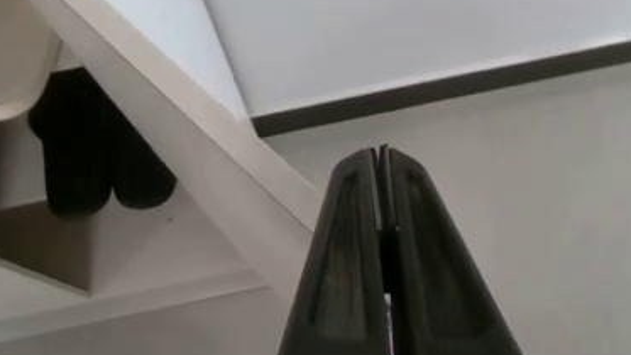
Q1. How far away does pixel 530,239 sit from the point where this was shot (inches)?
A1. 40.0 inches

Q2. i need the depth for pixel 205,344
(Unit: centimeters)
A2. 100.8 centimeters

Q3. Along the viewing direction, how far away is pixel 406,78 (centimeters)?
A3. 105.1 centimeters

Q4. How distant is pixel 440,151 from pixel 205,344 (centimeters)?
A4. 57.5 centimeters

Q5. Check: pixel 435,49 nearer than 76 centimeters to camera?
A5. no

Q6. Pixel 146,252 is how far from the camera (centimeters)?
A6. 90.7 centimeters

